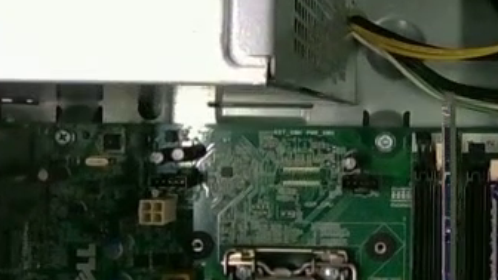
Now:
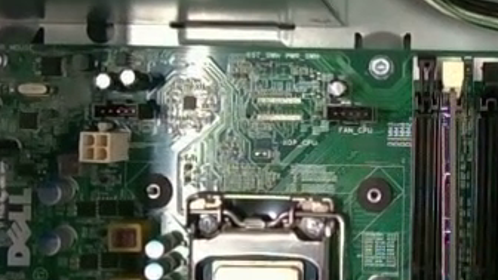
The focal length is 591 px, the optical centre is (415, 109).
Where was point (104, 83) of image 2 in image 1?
[158, 159]
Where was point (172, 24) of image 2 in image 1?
[210, 104]
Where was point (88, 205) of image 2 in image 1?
[142, 257]
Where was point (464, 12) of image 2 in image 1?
[454, 96]
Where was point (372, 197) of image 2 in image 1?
[379, 249]
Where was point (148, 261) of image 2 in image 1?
out of view
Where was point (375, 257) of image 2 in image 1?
out of view
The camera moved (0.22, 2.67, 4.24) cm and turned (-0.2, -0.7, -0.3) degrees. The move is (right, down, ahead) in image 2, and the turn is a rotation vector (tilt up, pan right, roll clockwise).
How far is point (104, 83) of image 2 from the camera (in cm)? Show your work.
Same point in image 1: (158, 159)
Lens distortion: small
Corrected for the turn = (158, 159) rotated by (0.2, 0.7, 0.3) degrees = (166, 155)
Shift in y = 155 - 83 = 72 px
Pixels from centre = 155 - 109 = 46 px
Depth = (focal length * move down - pixels from centre * move ahead) / shift = (591 * 2.67 - 46 * 4.24) / 72 = (1577.97 - 195.04) / 72 = 1382.93 / 72 = 19.2 cm
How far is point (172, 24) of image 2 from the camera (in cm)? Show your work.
Same point in image 1: (210, 104)
Lens distortion: small
Corrected for the turn = (210, 104) rotated by (0.2, 0.7, 0.3) degrees = (218, 101)
Shift in y = 101 - 24 = 77 px
Pixels from centre = 101 - 109 = -8 px
Depth = (focal length * move down - pixels from centre * move ahead) / shift = (591 * 2.67 - (-8) * 4.24) / 77 = (1577.97 - (-33.92)) / 77 = 1611.89 / 77 = 20.9 cm
